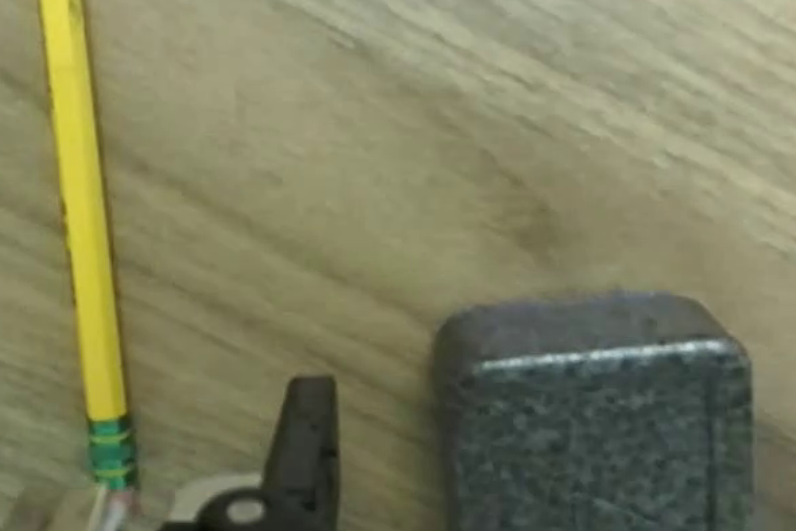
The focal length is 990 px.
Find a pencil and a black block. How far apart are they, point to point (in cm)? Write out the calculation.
Pencil: at (78, 157), depth ≈ 18.0 cm
Black block: at (604, 480), depth ≈ 17.3 cm
Difference across the image ≈ 11.1 cm
Depth difference = 18.0 - 17.3 = 0.7 cm
Total distance = √(difference across the image² + depth difference²) = √(11.1² + 0.7²) = 11.1 cm
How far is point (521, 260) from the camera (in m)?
0.189
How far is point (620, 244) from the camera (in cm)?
18.8
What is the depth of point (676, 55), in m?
0.179
